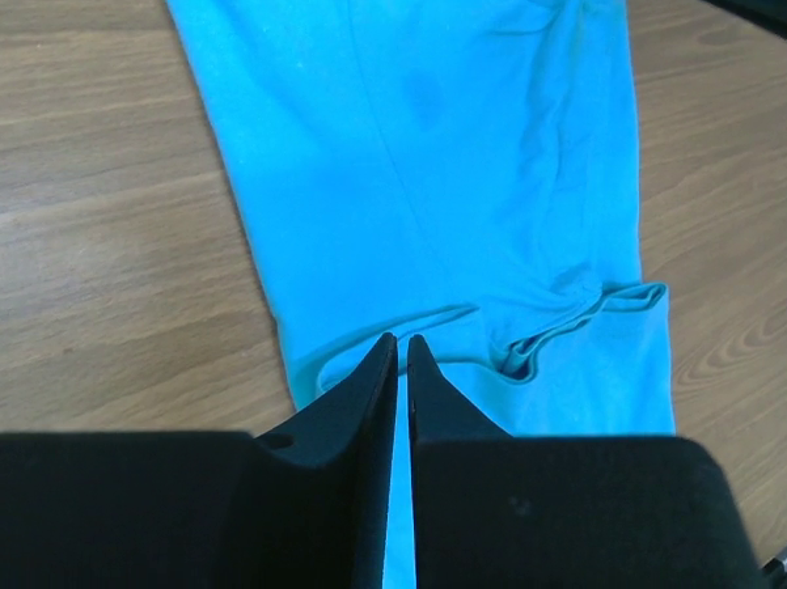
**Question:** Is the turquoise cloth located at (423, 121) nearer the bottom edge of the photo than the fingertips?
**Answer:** no

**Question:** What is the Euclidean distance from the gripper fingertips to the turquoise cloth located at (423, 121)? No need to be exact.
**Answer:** 5 in

